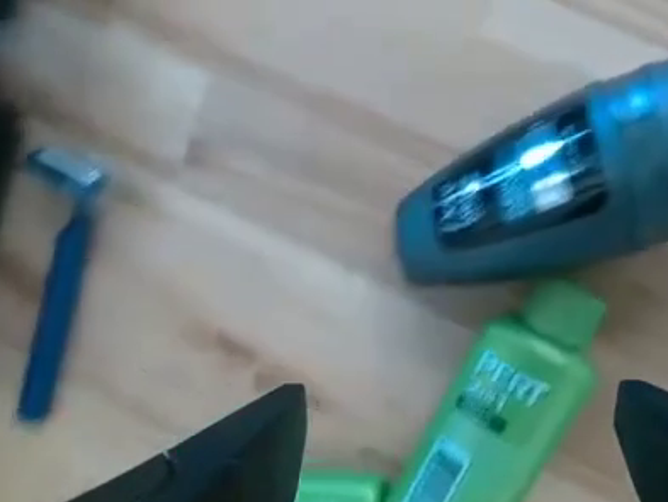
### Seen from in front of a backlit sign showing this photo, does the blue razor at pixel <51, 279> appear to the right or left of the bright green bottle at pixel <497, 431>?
left

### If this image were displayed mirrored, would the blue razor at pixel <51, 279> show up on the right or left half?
right

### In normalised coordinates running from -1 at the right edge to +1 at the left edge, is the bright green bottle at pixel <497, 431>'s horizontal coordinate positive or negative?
negative

